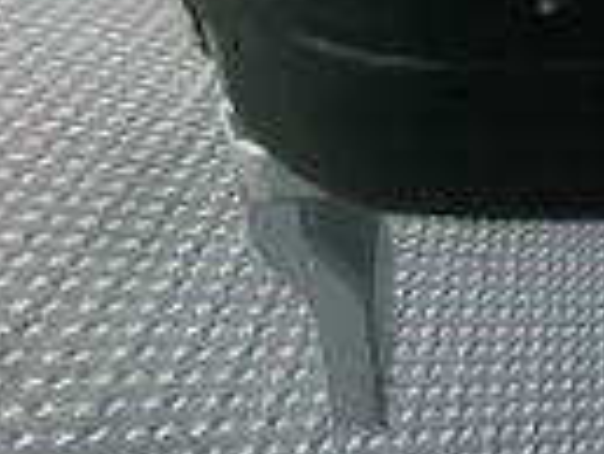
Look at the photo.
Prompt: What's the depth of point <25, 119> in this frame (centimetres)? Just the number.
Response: 68.3

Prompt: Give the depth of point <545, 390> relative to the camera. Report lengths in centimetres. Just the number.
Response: 69.5

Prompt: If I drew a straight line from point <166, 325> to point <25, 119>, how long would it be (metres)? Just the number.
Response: 0.142

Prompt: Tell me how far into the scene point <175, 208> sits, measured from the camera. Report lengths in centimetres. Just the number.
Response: 67.7

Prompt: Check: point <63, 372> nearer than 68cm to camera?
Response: yes

